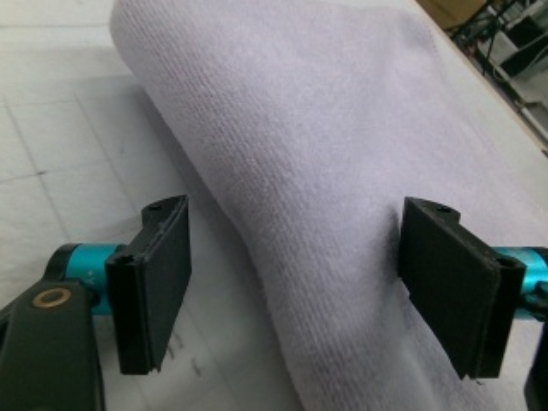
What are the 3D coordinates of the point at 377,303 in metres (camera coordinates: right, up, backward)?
(0.025, -0.024, -0.090)

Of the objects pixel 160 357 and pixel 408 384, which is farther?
pixel 408 384

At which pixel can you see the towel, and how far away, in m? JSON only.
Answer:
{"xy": [307, 146], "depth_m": 0.099}

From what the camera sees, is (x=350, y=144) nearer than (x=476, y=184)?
Yes

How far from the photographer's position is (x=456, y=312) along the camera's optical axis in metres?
0.076

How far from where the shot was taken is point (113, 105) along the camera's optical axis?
12.2 centimetres

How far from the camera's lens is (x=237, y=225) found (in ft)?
0.307

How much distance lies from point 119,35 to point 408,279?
0.099 meters

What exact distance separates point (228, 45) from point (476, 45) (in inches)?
124.31

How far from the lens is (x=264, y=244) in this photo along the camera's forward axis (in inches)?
3.45

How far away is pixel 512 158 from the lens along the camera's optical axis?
0.298m

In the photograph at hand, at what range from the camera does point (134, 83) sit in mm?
132

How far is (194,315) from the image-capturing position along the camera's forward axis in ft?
0.328

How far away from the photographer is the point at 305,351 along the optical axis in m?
0.081

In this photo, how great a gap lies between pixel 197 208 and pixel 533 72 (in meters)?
3.569

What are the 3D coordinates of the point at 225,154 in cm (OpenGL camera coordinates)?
(-1.2, 1.2, -9.0)

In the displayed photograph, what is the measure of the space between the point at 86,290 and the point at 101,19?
0.401 ft

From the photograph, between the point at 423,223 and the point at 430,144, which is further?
the point at 430,144
